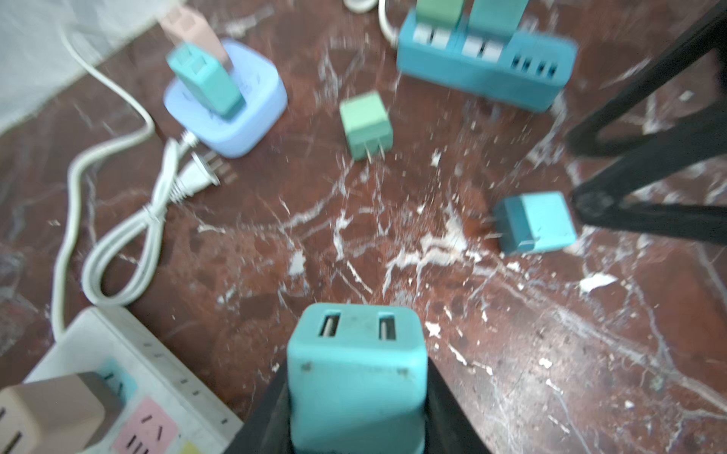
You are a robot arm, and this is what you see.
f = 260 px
Were the wrist camera rolled upside down about its lens axis, would the teal cube at (364, 117) show up to the left or right of the teal plug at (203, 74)? -> left
When swapping the teal cube at (364, 117) and the teal plug, which object travels toward the right of the frame: the teal cube at (364, 117) or the teal plug? -> the teal plug
